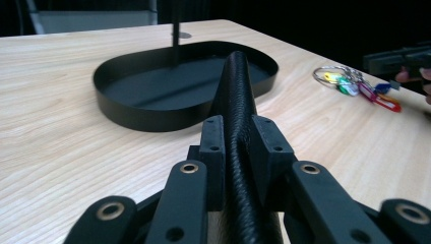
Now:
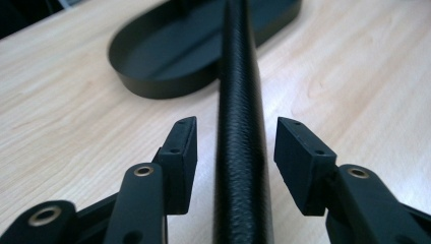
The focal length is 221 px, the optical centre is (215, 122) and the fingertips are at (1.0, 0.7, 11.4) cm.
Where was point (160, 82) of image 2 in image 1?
[144, 112]
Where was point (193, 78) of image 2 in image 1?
[178, 117]
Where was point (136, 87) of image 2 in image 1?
[115, 113]
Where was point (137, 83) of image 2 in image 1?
[119, 109]
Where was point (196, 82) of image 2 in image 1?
[179, 122]
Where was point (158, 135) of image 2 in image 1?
[128, 164]
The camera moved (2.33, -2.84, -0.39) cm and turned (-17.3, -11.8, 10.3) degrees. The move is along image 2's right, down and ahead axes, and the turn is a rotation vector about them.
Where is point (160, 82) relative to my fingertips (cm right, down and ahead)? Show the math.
Same point in image 1: (144, 112)
Lens distortion: small
Corrected for the turn = (144, 112) rotated by (17.3, 11.8, -10.3) degrees = (183, 54)
Parallax in y = 54 − 82 = -28 px
Pixels from centre = 54 − 122 = -68 px
Depth = (focal length × move down − pixels from centre × move ahead) / parallax = (221 × (-2.84) − (-68) × (-0.39)) / (-28) = (-627.64 − 26.52) / (-28) = -654.16 / (-28) = 23.4 cm
Right of the camera = (x − centre x) × depth / focal length = (160 − 215) × 23.4 / 221 = -5.8 cm
Down from the camera = (y − centre y) × depth / focal length = (82 − 122) × 23.4 / 221 = -4.2 cm
Offset = (right, down, depth) − fingertips = (-5.8, -4.2, 23.4) − (1.0, 0.7, 11.4) = (-6.8, -4.9, 12.0) cm
Is that point where the fingertips would close? no
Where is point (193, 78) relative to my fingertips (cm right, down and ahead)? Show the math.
Same point in image 1: (178, 117)
Lens distortion: small
Corrected for the turn = (178, 117) rotated by (17.3, 11.8, -10.3) degrees = (217, 51)
Parallax in y = 51 − 78 = -27 px
Pixels from centre = 51 − 122 = -71 px
Depth = (focal length × move down − pixels from centre × move ahead) / parallax = (221 × (-2.84) − (-71) × (-0.39)) / (-27) = (-627.64 − 27.69) / (-27) = -655.33 / (-27) = 24.3 cm
Right of the camera = (x − centre x) × depth / focal length = (193 − 215) × 24.3 / 221 = -2.4 cm
Down from the camera = (y − centre y) × depth / focal length = (78 − 122) × 24.3 / 221 = -4.8 cm
Offset = (right, down, depth) − fingertips = (-2.4, -4.8, 24.3) − (1.0, 0.7, 11.4) = (-3.4, -5.5, 12.9) cm
Is that point where the fingertips would close? no
